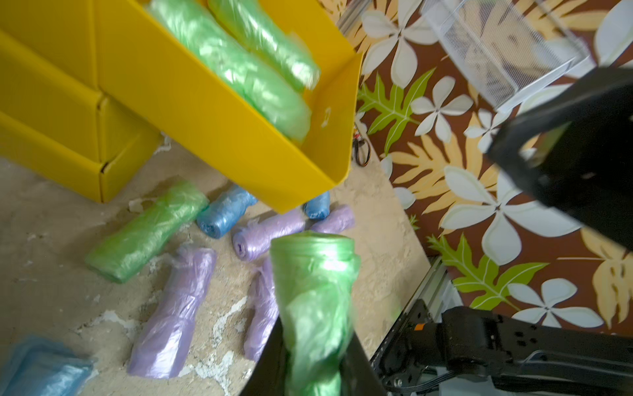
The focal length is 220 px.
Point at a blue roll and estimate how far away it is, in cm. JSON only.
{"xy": [223, 213], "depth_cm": 25.7}
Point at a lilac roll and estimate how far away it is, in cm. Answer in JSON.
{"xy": [163, 343], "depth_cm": 18.6}
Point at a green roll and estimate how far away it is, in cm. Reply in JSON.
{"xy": [122, 254], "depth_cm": 18.8}
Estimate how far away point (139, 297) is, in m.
0.212
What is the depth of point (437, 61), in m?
0.578
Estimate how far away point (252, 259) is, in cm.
27.3
